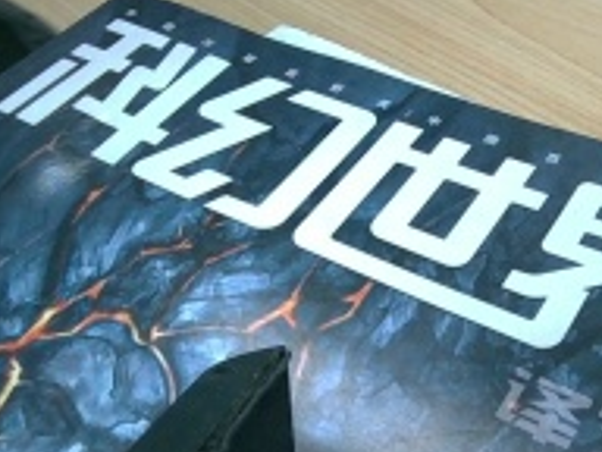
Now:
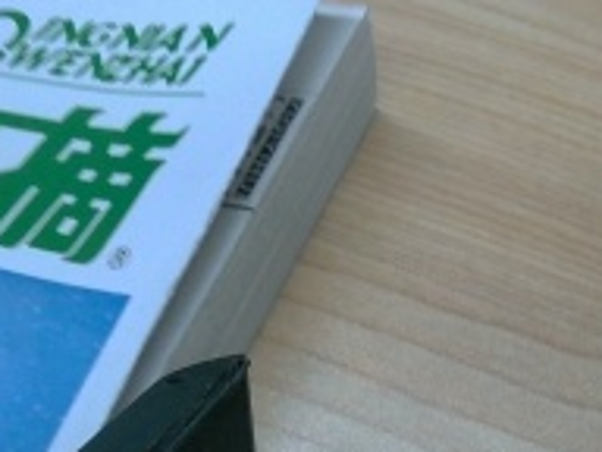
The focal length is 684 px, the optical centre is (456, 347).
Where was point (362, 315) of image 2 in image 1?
out of view
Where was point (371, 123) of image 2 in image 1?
out of view
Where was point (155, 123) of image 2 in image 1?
out of view
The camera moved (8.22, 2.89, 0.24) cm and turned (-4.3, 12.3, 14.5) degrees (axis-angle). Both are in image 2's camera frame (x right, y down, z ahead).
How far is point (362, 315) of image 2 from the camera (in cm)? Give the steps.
In image 1: out of view, so can't triangulate
Depth ≈ 12.6 cm
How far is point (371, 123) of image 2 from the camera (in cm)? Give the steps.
In image 1: out of view, so can't triangulate
Depth ≈ 14.9 cm
